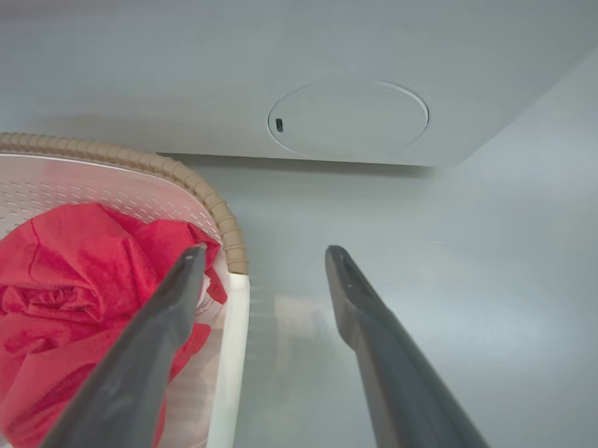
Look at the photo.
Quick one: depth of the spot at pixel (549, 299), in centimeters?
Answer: Estimated at 26.1 centimeters.
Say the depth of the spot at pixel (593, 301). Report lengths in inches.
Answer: Close to 10.2 inches.
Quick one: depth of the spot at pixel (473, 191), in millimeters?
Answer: Looks like 294 millimeters.
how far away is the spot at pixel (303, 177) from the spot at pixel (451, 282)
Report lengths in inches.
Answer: It's about 6.5 inches.
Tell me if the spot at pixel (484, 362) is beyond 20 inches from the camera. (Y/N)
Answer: N
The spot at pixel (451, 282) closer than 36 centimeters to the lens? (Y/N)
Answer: Y
